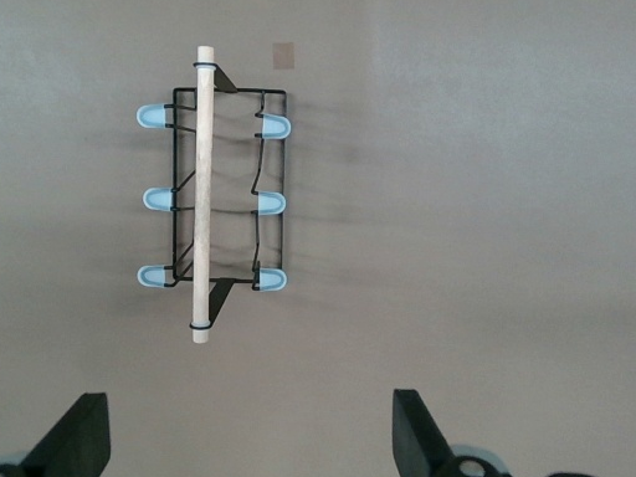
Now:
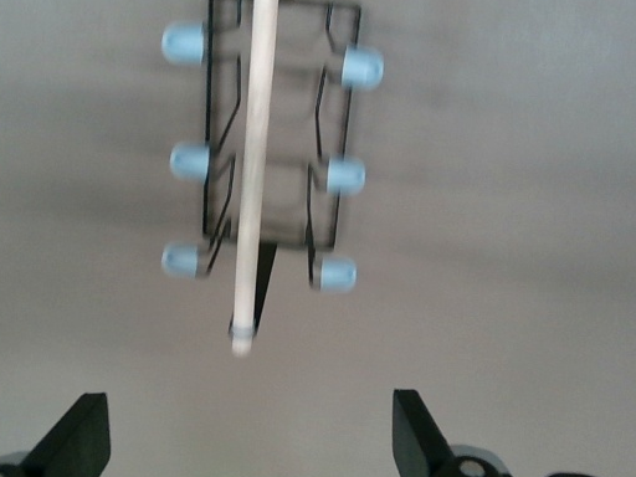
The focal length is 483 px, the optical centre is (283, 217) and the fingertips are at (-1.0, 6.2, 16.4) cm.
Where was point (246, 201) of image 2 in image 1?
[198, 221]
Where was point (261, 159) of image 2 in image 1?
[207, 189]
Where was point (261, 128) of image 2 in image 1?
[206, 168]
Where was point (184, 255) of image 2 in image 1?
[154, 270]
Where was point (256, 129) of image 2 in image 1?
[202, 169]
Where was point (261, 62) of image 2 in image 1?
[203, 123]
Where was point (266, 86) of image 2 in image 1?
[208, 138]
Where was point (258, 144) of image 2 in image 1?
[204, 178]
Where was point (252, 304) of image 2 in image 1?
[207, 302]
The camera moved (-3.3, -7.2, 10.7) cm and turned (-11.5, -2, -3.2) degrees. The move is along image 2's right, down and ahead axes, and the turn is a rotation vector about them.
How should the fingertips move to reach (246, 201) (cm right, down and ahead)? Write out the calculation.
In image 1: (198, 221)
Lens distortion: small
Corrected for the turn = (198, 221) rotated by (11.5, 2, 3.2) degrees = (216, 119)
Shift in y = 119 − 201 = -82 px
Pixels from centre = 119 − 217 = -98 px
Depth = (focal length × move down − pixels from centre × move ahead) / shift = (483 × (-7.2) − (-98) × 10.7) / (-82) = (-3477.6 − (-1048.6)) / (-82) = -2429 / (-82) = 29.6 cm
Right of the camera = (x − centre x) × depth / focal length = (246 − 283) × 29.6 / 483 = -2.3 cm
Down from the camera = (y − centre y) × depth / focal length = (201 − 217) × 29.6 / 483 = -1.0 cm
Offset = (right, down, depth) − fingertips = (-2.3, -1.0, 29.6) − (-1.0, 6.2, 16.4) = (-1.3, -7.2, 13.2) cm
Would closing now pinch that exact spot? no
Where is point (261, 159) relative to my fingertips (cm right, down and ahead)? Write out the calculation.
In image 1: (207, 189)
Lens distortion: small
Corrected for the turn = (207, 189) rotated by (11.5, 2, 3.2) degrees = (226, 86)
Shift in y = 86 − 159 = -73 px
Pixels from centre = 86 − 217 = -131 px
Depth = (focal length × move down − pixels from centre × move ahead) / shift = (483 × (-7.2) − (-131) × 10.7) / (-73) = (-3477.6 − (-1401.7)) / (-73) = -2075.9 / (-73) = 28.4 cm
Right of the camera = (x − centre x) × depth / focal length = (261 − 283) × 28.4 / 483 = -1.3 cm
Down from the camera = (y − centre y) × depth / focal length = (159 − 217) × 28.4 / 483 = -3.4 cm
Offset = (right, down, depth) − fingertips = (-1.3, -3.4, 28.4) − (-1.0, 6.2, 16.4) = (-0.3, -9.6, 12.0) cm
Would closing now pinch that exact spot? no
